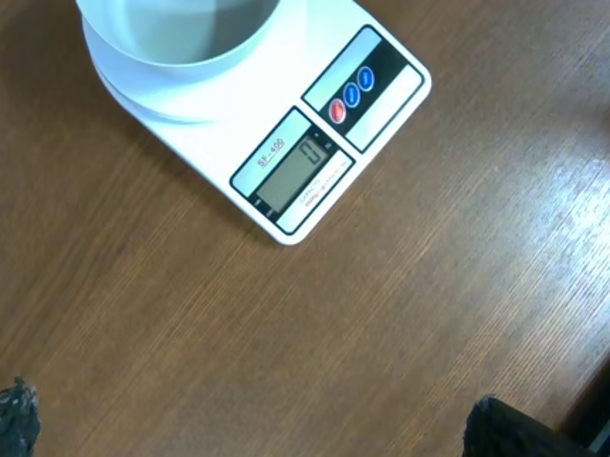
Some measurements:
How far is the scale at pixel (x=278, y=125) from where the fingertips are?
23.9 cm.
